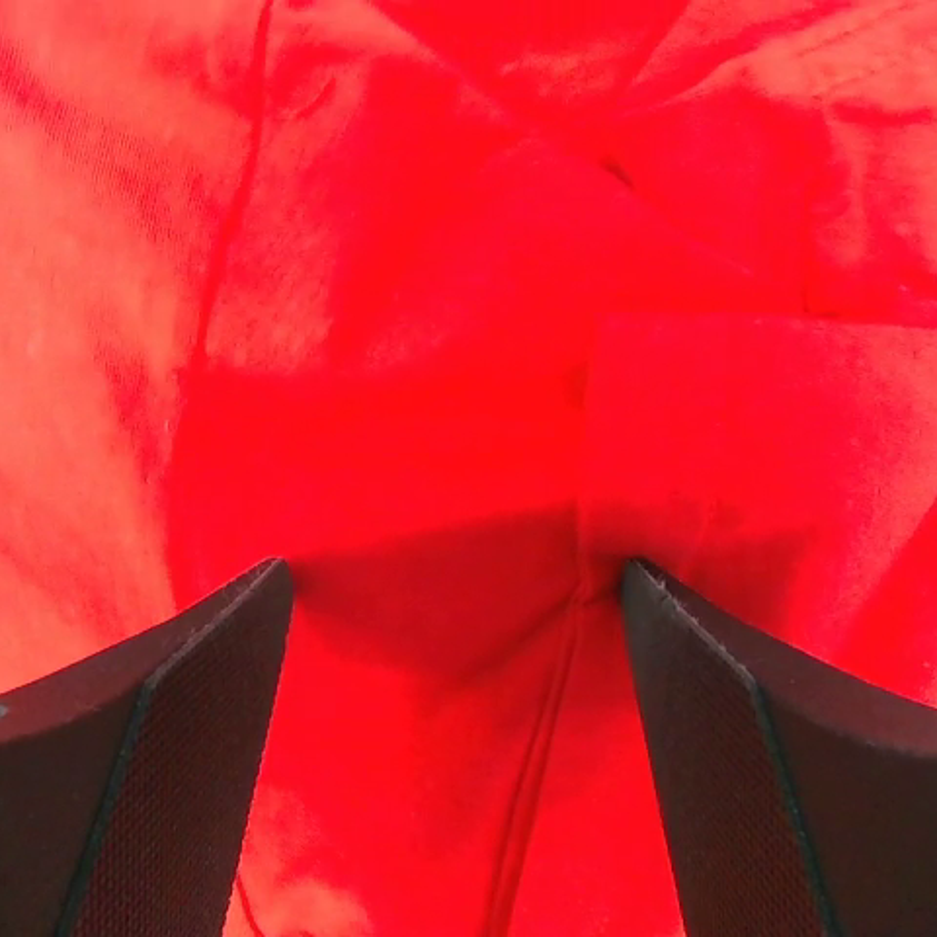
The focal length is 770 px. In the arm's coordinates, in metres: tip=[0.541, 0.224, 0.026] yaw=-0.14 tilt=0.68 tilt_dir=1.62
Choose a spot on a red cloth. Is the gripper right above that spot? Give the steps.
Red cloth: at (453, 307)
Where the gripper would land: (454, 575)
Error right in the picture ≈ 0.001 m
Error up in the picture ≈ 0.051 m
Picture right, in the arm's axes = (cos(yaw), sin(yaw)) = (cos(-0.14), sin(-0.14)) = (0.990, -0.140)
Picture up, in the arm's axes = (-sin(yaw), cos(yaw)) = (0.140, 0.990)
Move = error right · picture right + error up · picture up = 0.001 · (0.990, -0.140) + 0.051 · (0.140, 0.990) = (0.008, 0.050) m
New position = tip + move = (0.541, 0.224) + (0.008, 0.050) = (0.549, 0.274) m
Distance to move = √(0.008² + 0.050²) = 0.051 m
Lined up (within 0.02 m)? 0.051 ≥ 0.02, so no
